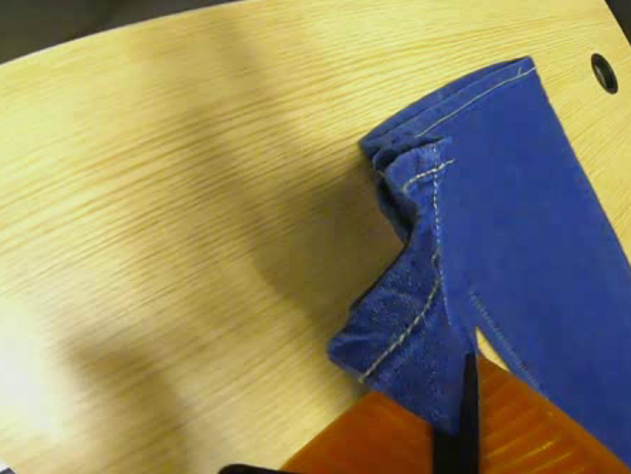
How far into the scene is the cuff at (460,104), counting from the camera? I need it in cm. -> 30
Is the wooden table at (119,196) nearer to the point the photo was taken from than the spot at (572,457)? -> Nope.
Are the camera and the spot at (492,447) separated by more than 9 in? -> Nope.
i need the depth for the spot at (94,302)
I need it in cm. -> 19
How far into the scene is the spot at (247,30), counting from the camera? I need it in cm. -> 25
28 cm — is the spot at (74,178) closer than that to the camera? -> Yep.
